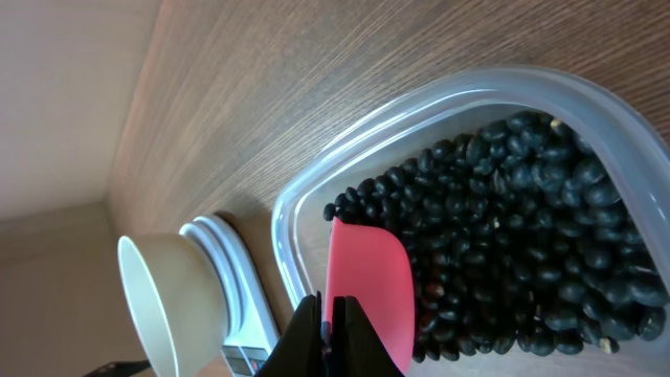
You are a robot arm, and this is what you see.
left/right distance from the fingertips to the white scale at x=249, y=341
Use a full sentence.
Lining my fingers up with the white scale at x=249, y=341 takes a sideways move of 91 mm to the left.

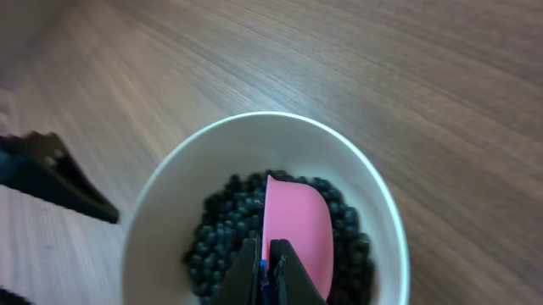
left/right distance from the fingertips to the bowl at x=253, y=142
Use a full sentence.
Lining my fingers up with the bowl at x=253, y=142 takes a sideways move of 12 mm to the left.

